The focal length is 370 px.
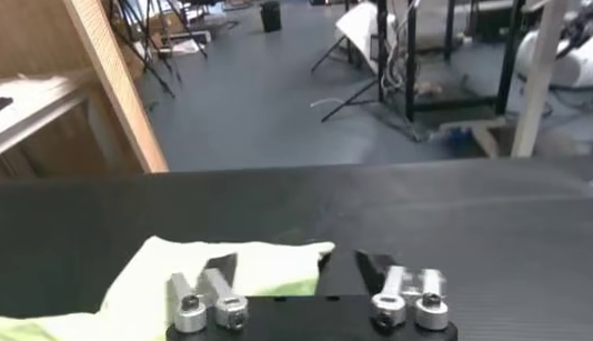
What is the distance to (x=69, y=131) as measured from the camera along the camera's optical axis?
4.130 feet

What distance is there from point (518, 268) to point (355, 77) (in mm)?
2804

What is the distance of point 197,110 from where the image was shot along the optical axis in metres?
2.811

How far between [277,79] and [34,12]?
84.13 inches

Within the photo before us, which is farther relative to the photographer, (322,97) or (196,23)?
(196,23)

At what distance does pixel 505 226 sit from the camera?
296 millimetres

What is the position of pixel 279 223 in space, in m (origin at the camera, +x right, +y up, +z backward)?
(-0.016, -0.049, -0.335)

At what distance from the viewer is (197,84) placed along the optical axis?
331.7 cm

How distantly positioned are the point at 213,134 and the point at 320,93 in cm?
85.5

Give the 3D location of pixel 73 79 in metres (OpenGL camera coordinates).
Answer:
(-0.588, 0.240, -0.935)

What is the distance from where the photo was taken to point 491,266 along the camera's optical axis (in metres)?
0.265

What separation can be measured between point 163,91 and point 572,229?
134.81 inches

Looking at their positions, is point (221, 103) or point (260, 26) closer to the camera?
point (221, 103)

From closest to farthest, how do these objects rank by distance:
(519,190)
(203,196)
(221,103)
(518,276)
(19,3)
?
(518,276) < (519,190) < (203,196) < (19,3) < (221,103)

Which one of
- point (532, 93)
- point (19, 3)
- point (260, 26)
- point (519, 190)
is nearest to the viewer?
point (519, 190)

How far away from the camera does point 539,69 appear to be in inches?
50.81

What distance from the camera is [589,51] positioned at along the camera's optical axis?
2.084 m

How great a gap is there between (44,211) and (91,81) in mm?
726

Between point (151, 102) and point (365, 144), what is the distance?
205.0 centimetres

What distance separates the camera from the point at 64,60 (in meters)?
1.240

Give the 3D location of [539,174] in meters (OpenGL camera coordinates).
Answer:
(0.222, -0.004, -0.343)

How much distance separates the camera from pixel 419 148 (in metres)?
1.876

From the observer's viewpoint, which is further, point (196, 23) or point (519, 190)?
point (196, 23)
